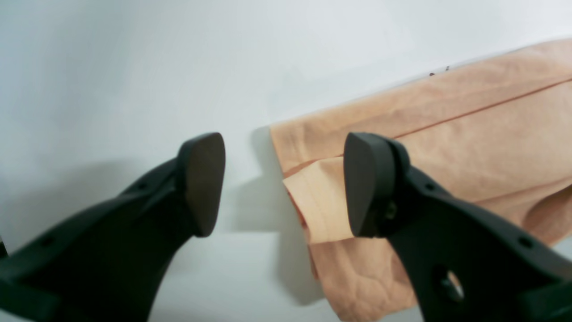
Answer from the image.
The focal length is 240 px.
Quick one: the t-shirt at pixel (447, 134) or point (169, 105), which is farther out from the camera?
point (169, 105)

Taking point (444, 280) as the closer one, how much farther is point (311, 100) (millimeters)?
119

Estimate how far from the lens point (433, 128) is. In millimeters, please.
179

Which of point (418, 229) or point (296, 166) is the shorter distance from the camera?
point (418, 229)

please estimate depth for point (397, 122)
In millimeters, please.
182

